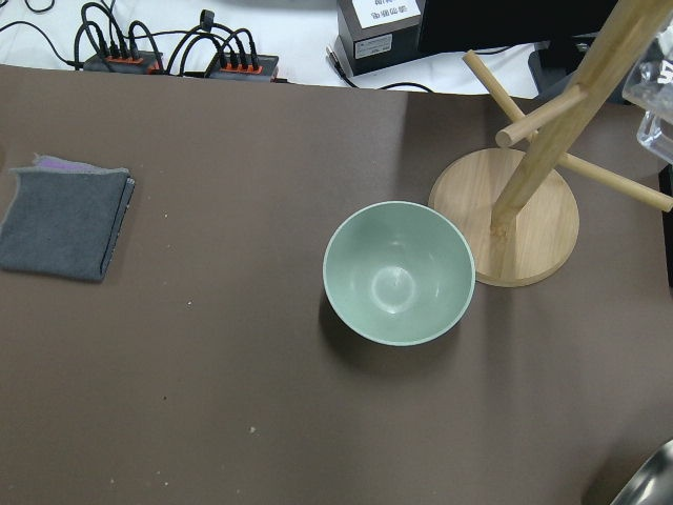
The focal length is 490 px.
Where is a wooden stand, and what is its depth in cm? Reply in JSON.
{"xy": [506, 197], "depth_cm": 44.4}
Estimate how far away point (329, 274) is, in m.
0.439
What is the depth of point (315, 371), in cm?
46.1
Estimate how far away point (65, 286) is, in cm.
50.2
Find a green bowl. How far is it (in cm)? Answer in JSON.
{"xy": [398, 265], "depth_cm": 48.0}
